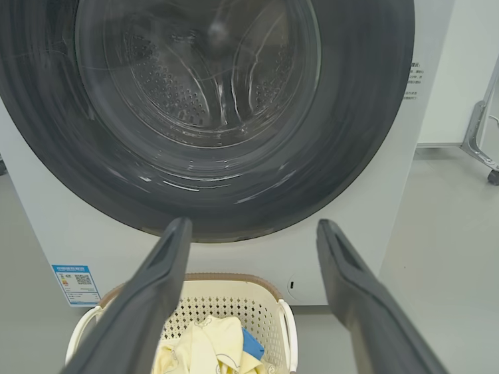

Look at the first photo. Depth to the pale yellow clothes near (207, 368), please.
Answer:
43.6 centimeters
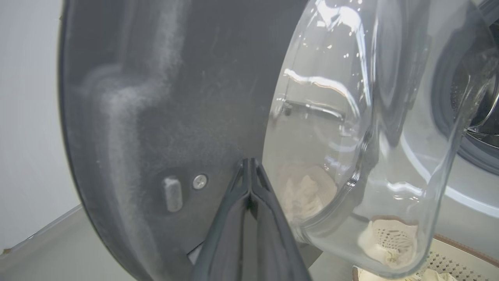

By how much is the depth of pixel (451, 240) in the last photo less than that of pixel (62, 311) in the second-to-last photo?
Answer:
26.3 centimeters
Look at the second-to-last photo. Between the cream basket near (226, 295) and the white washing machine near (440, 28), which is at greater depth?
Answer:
the cream basket
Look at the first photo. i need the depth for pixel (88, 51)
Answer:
38.9 centimeters
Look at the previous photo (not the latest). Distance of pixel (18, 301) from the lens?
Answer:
66.7 centimeters
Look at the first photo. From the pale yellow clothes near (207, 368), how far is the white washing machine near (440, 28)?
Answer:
50.7 centimeters
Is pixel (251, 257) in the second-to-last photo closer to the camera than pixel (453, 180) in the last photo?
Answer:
no
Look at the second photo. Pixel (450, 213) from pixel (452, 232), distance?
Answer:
5.0 centimeters
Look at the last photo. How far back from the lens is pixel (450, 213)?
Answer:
37.9 centimeters
